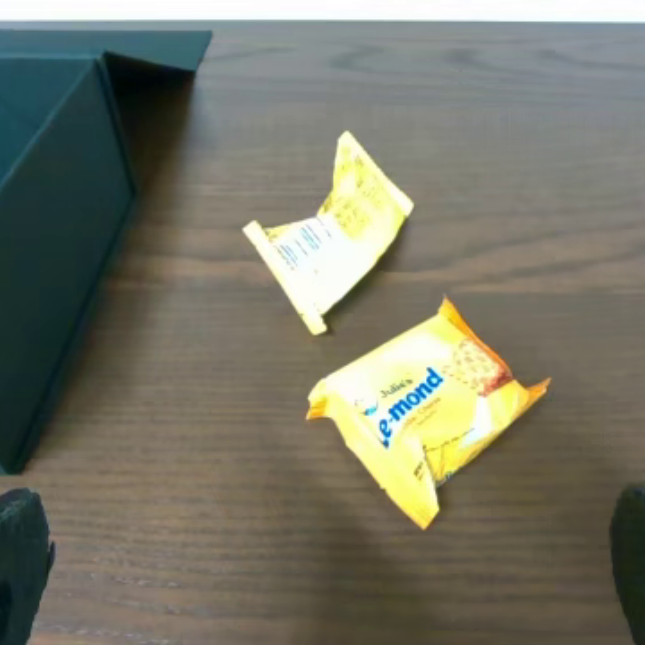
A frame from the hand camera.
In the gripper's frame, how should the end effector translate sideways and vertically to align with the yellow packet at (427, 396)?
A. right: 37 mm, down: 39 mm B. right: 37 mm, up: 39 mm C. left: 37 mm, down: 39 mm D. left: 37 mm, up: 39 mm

A

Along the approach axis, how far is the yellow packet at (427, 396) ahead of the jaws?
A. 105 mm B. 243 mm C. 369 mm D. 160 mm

A

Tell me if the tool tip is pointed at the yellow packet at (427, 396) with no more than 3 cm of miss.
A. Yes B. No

B

